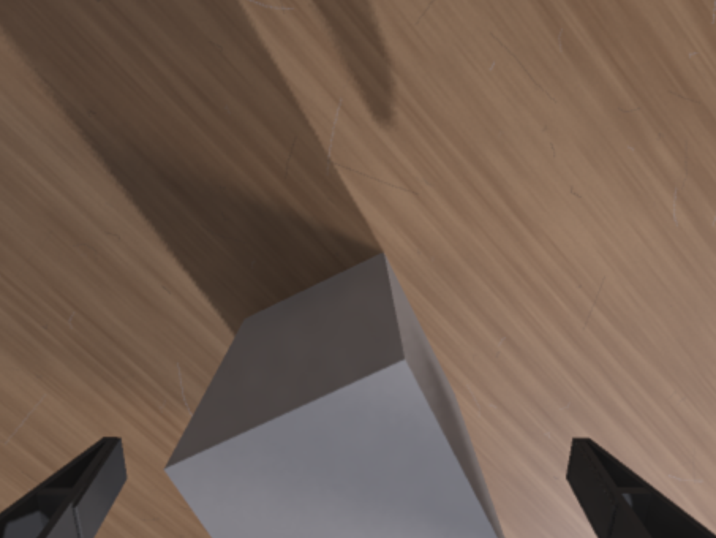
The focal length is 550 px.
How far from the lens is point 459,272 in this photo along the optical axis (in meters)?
0.15

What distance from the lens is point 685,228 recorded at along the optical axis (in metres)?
0.15

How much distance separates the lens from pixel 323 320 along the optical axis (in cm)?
12.1

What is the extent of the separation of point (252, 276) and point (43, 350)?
2.53 inches

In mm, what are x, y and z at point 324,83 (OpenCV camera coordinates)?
(-8, -47, 137)

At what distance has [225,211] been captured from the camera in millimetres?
146

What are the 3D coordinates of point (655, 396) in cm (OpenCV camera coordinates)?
(8.9, 3.8, 16.2)

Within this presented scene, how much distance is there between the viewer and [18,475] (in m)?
0.17

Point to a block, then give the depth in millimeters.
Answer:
(342, 467), 90 millimeters

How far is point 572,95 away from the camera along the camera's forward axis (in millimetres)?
138

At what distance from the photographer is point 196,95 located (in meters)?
0.14

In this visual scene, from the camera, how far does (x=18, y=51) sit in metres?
0.14

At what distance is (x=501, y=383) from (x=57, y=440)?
0.438 ft
